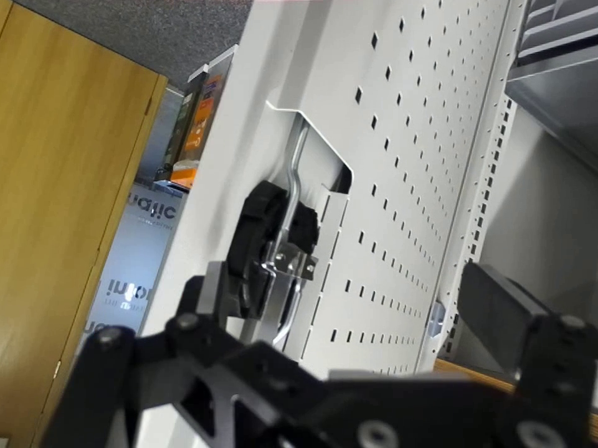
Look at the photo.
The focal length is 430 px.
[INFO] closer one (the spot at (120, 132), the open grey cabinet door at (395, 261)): open grey cabinet door at (395, 261)
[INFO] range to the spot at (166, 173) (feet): 7.5
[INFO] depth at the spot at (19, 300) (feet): 7.2
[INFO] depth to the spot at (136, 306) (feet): 9.0
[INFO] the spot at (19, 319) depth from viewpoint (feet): 7.2
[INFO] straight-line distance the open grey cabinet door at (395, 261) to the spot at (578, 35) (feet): 1.8
